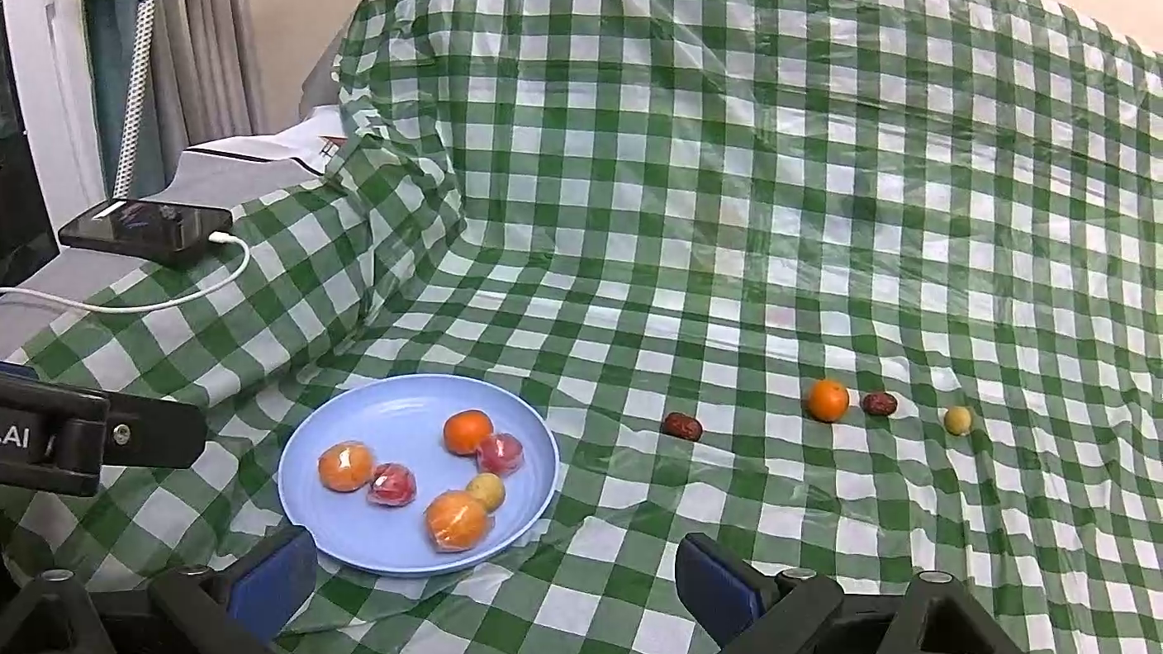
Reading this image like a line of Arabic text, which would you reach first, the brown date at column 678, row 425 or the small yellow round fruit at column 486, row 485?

The brown date

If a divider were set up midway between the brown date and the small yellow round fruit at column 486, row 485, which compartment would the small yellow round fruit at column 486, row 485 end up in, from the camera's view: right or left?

Left

